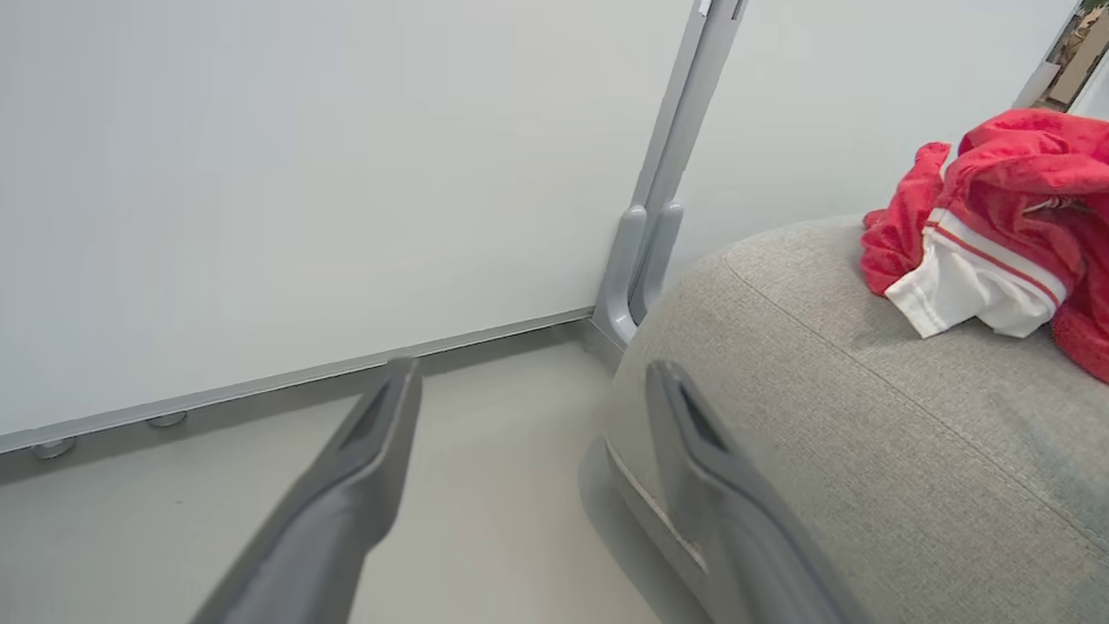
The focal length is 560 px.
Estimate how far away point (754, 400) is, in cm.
40.4
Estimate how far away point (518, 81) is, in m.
0.540
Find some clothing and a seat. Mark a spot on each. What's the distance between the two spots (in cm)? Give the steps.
Clothing: at (1047, 215), depth ≈ 32.6 cm
Seat: at (930, 468), depth ≈ 32.5 cm
Gap across the image ≈ 17.0 cm
Depth gap = 32.6 - 32.5 = 0.1 cm
Total distance = √(gap across the image² + depth gap²) = √(17.0² + 0.1²) = 17.0 cm
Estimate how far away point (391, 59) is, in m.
0.466
